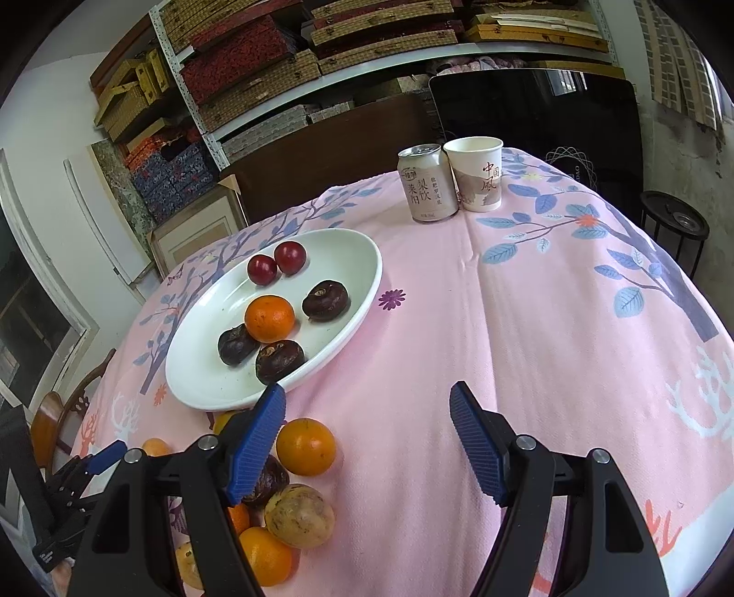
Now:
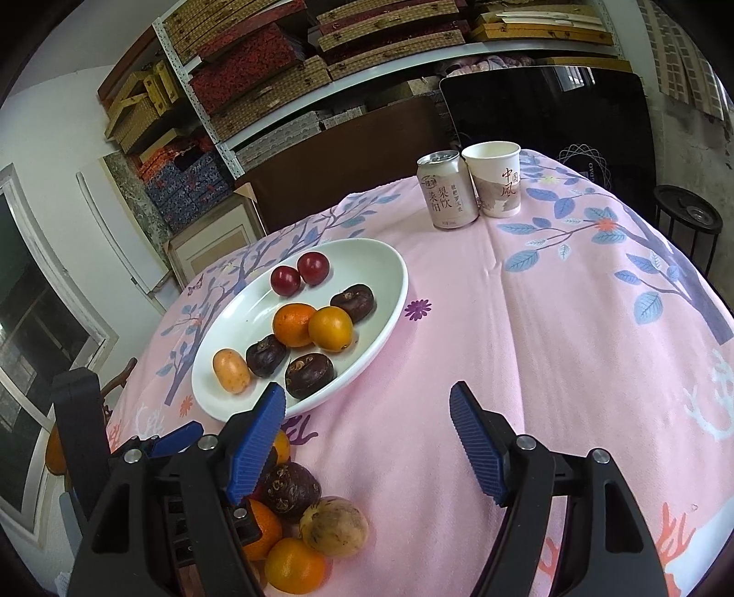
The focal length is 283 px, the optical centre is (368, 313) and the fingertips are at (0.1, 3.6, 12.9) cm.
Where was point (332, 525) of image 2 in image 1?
[293, 511]
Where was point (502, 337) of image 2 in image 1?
[476, 328]
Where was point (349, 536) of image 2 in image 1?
[311, 524]
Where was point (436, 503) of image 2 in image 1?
[405, 495]
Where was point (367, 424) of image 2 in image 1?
[336, 412]
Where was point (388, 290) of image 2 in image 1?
[362, 279]
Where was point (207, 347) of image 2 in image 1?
[182, 336]
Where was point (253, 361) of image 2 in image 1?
[222, 349]
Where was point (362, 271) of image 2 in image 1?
[338, 261]
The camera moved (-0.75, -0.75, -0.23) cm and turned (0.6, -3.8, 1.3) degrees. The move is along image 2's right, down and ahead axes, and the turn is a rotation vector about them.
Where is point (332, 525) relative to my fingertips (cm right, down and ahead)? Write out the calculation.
In image 1: (293, 511)
Lens distortion: too large to triangulate
Estimated depth ≈ 11.8 cm
Right of the camera ≈ -1.9 cm
Down from the camera ≈ 11.2 cm
Offset = (right, down, depth) - fingertips = (-1.9, 11.2, 11.8) - (0.1, 3.6, 12.9) = (-2.0, 7.6, -1.1) cm
Between the fingers? no
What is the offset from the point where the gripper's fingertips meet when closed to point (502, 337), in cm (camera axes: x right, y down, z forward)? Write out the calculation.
In image 1: (476, 328)
Lens distortion: small
Without the rotation = (476, 328) rotated by (-0.6, 3.8, -1.3) degrees = (499, 329)
Shift in y = 329 - 337 = -8 px, too small to triangulate
Estimated depth ≈ 19.9 cm
Right of the camera ≈ 10.2 cm
Down from the camera ≈ 1.8 cm
Offset = (right, down, depth) - fingertips = (10.2, 1.8, 19.9) - (0.1, 3.6, 12.9) = (10.1, -1.8, 7.0) cm
Between the fingers? no
